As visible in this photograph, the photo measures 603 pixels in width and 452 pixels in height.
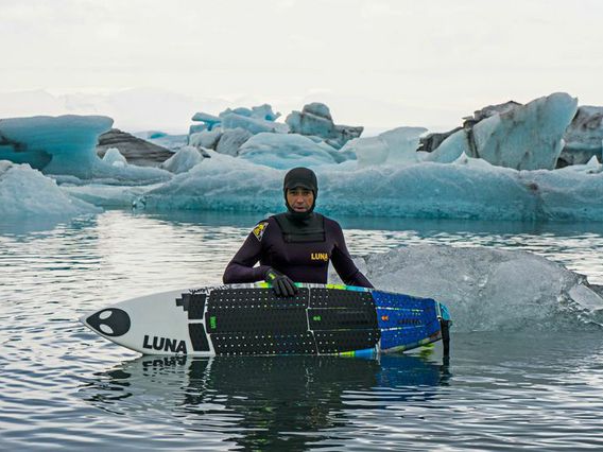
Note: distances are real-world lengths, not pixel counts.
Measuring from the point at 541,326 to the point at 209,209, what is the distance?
86.5 ft

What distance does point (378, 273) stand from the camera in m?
10.7

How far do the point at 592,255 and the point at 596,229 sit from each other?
321 inches

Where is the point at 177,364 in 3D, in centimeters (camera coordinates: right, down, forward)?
(-102, 114, 811)

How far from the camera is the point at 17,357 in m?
8.20

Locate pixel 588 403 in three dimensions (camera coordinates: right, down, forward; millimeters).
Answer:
(1934, 1198, 6611)

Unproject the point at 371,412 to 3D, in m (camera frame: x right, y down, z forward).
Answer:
(0.45, 1.22, 6.42)

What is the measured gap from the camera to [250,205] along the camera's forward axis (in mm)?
34068

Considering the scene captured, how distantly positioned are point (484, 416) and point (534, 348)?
284 cm

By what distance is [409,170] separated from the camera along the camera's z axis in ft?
101

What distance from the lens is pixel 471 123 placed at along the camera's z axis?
54438 mm

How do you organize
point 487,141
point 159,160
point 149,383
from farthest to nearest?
1. point 159,160
2. point 487,141
3. point 149,383

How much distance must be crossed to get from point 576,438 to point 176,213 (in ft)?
95.3

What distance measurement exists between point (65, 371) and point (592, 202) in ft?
80.8

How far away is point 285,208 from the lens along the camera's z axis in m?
33.7

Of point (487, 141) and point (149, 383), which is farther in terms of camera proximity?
point (487, 141)

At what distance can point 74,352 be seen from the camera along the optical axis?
27.8 ft

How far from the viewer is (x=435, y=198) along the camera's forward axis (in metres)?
31.0

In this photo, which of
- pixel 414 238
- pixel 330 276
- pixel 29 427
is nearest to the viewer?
pixel 29 427

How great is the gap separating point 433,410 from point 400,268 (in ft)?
14.0

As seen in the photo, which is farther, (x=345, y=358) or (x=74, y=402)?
(x=345, y=358)

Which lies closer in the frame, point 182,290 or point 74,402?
point 74,402

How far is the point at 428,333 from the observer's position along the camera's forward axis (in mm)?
8606
